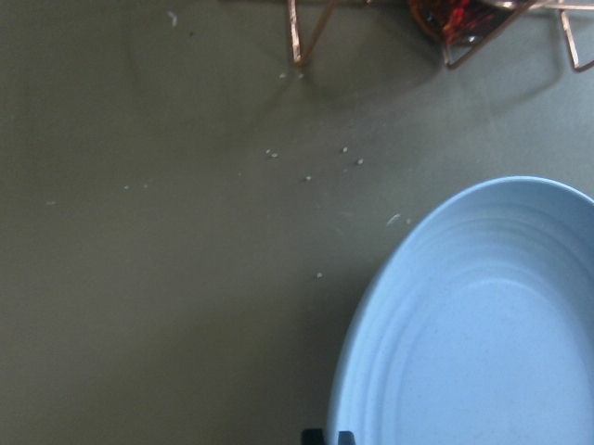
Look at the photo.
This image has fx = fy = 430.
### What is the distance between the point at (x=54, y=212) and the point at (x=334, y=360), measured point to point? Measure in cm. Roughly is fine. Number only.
15

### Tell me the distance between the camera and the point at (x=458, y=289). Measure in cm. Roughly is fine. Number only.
21

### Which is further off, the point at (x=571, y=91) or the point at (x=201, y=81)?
point at (x=571, y=91)

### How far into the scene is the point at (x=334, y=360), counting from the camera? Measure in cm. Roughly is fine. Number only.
21

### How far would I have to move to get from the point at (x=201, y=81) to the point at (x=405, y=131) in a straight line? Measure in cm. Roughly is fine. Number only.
11

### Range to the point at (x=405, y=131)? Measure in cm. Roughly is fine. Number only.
24

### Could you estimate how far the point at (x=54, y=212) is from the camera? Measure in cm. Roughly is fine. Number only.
19

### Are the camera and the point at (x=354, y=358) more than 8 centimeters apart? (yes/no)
Yes

